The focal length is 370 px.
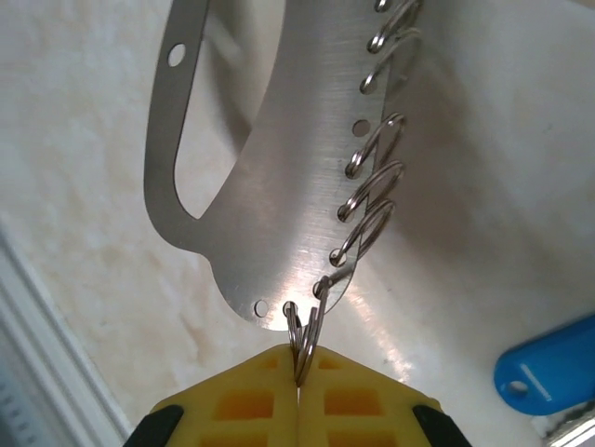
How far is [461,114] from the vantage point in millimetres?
107

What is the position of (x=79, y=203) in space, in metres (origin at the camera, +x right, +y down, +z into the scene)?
(-0.112, -0.012, 0.185)

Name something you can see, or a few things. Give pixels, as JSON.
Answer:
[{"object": "keyring", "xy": [310, 344]}]

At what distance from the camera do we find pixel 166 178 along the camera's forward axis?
0.375 ft

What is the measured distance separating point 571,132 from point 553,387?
0.246 feet

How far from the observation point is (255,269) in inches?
3.73

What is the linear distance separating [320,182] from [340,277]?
0.023 m

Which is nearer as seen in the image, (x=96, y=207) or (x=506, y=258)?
(x=506, y=258)

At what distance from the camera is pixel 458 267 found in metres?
0.117

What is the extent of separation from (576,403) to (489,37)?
110mm

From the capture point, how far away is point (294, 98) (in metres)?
0.090

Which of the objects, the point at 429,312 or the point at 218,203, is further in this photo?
the point at 429,312

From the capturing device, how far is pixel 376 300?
0.131 metres

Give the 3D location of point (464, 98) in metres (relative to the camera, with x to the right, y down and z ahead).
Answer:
(0.049, -0.038, 0.106)

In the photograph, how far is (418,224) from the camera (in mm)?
119

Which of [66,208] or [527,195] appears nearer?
[527,195]

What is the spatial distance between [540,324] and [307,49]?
10.5 centimetres

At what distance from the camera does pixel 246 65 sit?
13.2 centimetres
